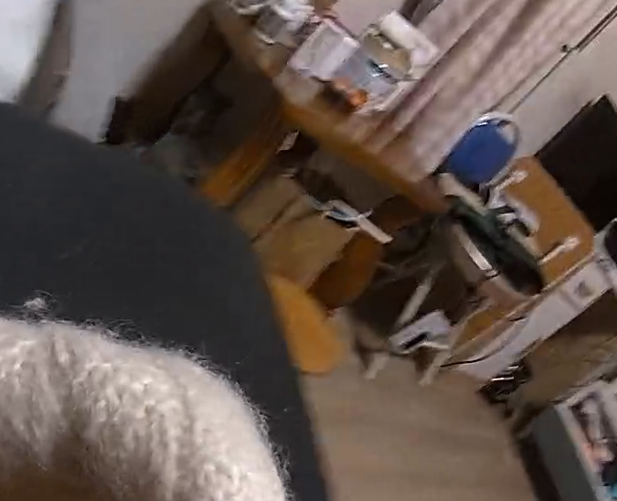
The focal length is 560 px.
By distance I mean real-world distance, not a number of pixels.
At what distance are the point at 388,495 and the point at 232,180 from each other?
0.86 m

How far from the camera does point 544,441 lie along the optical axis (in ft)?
6.98

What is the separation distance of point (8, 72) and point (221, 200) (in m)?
0.51

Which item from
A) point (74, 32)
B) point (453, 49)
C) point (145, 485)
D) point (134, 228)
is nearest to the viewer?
point (145, 485)

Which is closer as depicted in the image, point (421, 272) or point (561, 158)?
point (421, 272)

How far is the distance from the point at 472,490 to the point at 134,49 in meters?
1.62

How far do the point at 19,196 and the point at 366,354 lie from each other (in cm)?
143.6

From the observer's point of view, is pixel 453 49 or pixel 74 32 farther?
pixel 453 49

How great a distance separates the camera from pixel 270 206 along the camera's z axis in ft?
3.75

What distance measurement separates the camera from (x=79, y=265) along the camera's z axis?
35.0 cm

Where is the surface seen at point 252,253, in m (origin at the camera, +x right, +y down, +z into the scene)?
(-0.052, 0.003, 0.524)

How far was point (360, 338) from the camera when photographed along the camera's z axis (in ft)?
5.71

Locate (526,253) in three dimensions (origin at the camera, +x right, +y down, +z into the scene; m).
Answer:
(0.649, -0.009, 1.587)

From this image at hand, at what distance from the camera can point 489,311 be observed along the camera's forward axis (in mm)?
1736

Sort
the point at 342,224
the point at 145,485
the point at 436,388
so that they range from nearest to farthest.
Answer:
1. the point at 145,485
2. the point at 342,224
3. the point at 436,388

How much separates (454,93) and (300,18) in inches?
19.08

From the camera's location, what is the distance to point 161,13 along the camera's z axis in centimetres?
124.6

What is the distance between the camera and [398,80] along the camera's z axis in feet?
4.21

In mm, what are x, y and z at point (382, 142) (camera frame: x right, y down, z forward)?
(169, -242, 1237)

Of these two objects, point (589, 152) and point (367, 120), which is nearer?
point (367, 120)

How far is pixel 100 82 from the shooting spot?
602mm

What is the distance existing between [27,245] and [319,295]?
1.08 metres

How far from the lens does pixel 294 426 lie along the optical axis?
0.39m
